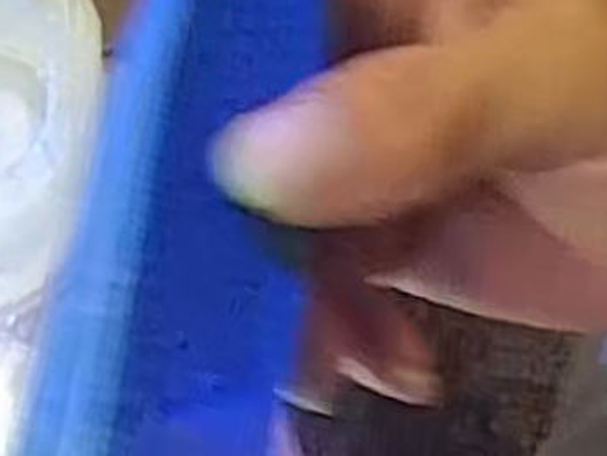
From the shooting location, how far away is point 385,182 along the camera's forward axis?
0.607ft

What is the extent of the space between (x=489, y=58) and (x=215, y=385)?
69 millimetres

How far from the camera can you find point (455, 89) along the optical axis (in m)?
0.19

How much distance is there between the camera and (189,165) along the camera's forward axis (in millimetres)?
181

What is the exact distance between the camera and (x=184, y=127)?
0.18 m

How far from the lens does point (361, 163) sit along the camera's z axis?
0.604 ft

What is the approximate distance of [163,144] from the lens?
0.589ft

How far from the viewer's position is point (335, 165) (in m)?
0.18

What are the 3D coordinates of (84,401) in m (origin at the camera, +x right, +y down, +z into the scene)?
(-0.029, 0.023, 0.165)

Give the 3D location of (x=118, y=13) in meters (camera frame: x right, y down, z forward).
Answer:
(-0.078, -0.091, 0.518)

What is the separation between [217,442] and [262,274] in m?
0.03

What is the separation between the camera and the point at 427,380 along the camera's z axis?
0.21m

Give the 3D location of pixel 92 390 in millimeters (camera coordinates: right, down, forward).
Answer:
(-28, 22, 164)

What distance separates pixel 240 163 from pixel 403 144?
0.082ft

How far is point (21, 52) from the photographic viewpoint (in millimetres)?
438
